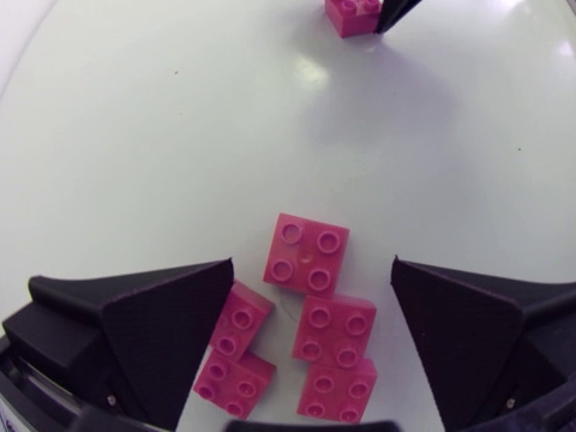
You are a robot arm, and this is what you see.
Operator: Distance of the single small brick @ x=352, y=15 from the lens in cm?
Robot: Approximately 12.6 cm.
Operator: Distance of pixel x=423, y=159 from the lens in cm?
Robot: Approximately 13.0 cm.
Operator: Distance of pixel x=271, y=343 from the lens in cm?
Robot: Approximately 13.1 cm.
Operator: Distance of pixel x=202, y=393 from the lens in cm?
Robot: Approximately 11.1 cm.
